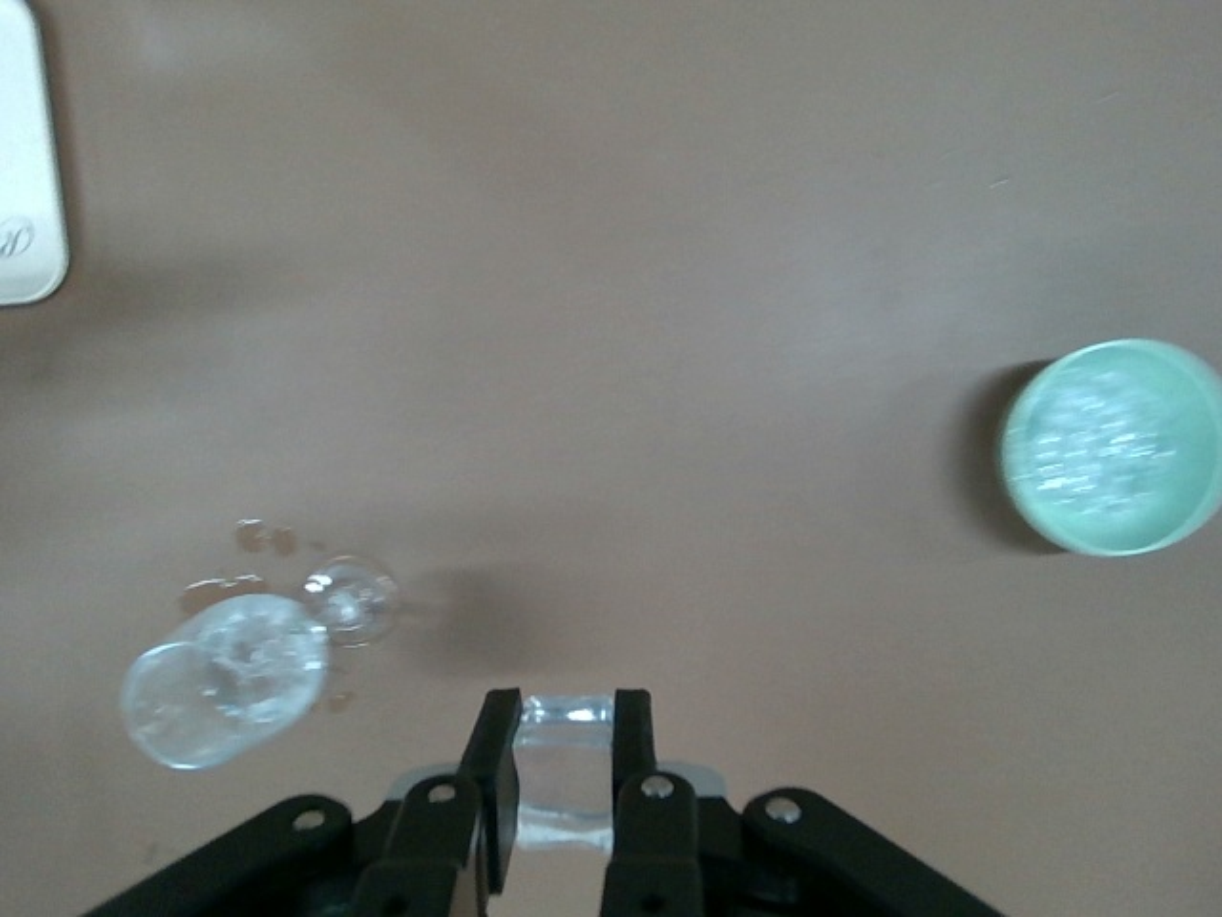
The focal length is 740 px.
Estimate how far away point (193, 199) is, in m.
0.534
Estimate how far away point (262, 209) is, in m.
0.532
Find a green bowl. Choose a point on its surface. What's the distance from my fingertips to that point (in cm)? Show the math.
Where the fingertips would meet: at (566, 730), depth ≈ 16.4 cm
Green bowl: at (1110, 459), depth ≈ 48.8 cm
Forward = object depth − fingertip depth = 48.8 − 16.4 = 32.4 cm
Right of the fingertips ≈ 34.1 cm
Down from the fingertips ≈ -6.1 cm
Total distance = √(forward² + right² + down²) = √(32.4² + 34.1² + (-6.1)²) = 47.4 cm
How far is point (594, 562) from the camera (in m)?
0.539
